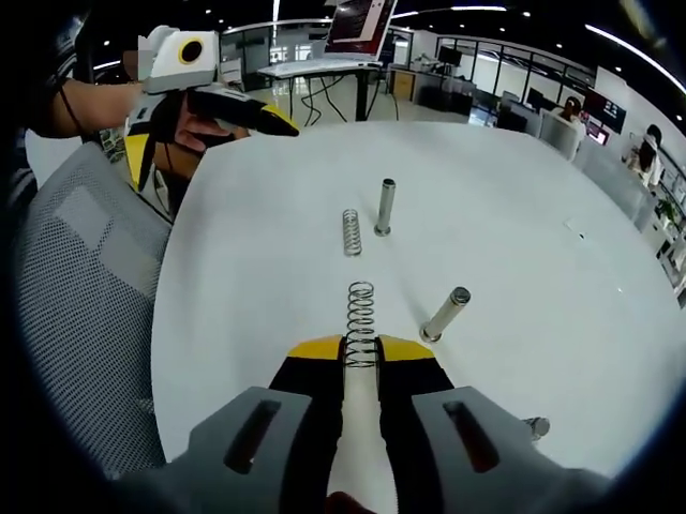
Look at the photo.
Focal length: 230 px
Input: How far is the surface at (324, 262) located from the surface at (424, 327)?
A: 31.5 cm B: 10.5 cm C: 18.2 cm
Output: B
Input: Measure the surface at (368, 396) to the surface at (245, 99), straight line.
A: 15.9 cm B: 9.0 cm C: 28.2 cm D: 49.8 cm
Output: C
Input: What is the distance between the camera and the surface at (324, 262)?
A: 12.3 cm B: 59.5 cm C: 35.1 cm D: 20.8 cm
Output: D
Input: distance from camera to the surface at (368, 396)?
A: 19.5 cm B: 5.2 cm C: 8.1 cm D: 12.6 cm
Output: D
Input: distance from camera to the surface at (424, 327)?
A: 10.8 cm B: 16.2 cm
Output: B
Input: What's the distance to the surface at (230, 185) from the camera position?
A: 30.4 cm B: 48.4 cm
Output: A
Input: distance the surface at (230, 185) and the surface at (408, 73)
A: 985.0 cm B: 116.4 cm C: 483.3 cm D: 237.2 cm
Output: C
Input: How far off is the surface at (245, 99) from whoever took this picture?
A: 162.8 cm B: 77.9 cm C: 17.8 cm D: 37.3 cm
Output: C
